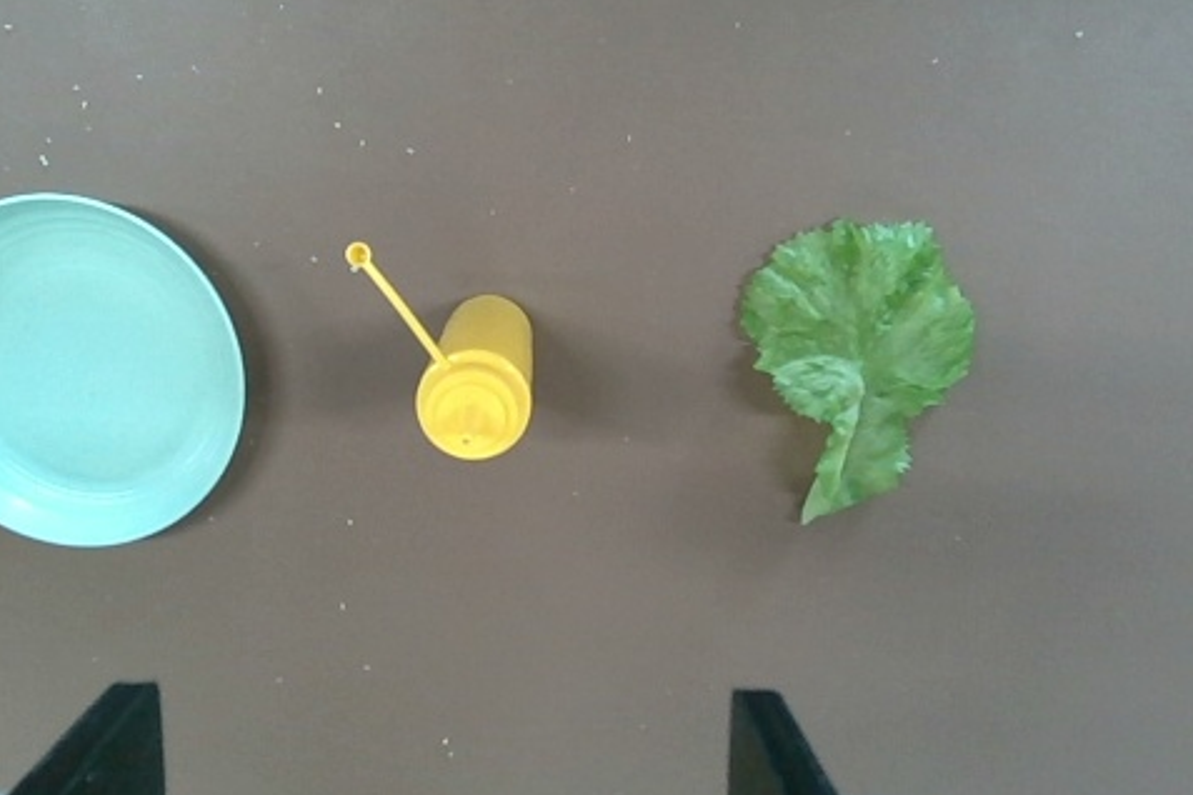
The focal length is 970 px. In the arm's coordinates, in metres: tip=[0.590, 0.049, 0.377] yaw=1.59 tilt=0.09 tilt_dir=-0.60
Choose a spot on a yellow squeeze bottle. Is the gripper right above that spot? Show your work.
Yellow squeeze bottle: pixel (476, 403)
Where the gripper would land: (516, 396)
Error right in the picture ≈ -0.016 m
Error up in the picture ≈ -0.002 m
Picture right, in the arm's axes = (cos(yaw), sin(yaw)) = (cos(1.59), sin(1.59)) = (-0.019, 1.000)
Picture up, in the arm's axes = (-sin(yaw), cos(yaw)) = (-1.000, -0.019)
Move = error right × picture right + error up × picture up = -0.016 × (-0.019, 1.000) + (-0.002) × (-1.000, -0.019) = (0.002, -0.016) m
Goal = tip + move = (0.590, 0.049) + (0.002, -0.016) = (0.592, 0.033) m
Distance to move = √(0.002² + (-0.016)²) = 0.016 m
Lined up (within 0.02 m)? 0.016 < 0.02, so yes
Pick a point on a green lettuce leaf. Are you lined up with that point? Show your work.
Green lettuce leaf: pixel (854, 316)
Where the gripper would land: (516, 396)
Error right in the picture ≈ 0.175 m
Error up in the picture ≈ 0.013 m
Picture right, in the arm's axes = (cos(yaw), sin(yaw)) = (cos(1.59), sin(1.59)) = (-0.019, 1.000)
Picture up, in the arm's axes = (-sin(yaw), cos(yaw)) = (-1.000, -0.019)
Move = error right × picture right + error up × picture up = 0.175 × (-0.019, 1.000) + 0.013 × (-1.000, -0.019) = (-0.016, 0.175) m
Goal = tip + move = (0.590, 0.049) + (-0.016, 0.175) = (0.574, 0.224) m
Distance to move = √((-0.016)² + 0.175²) = 0.176 m
Lined up (within 0.02 m)? 0.176 ≥ 0.02, so no
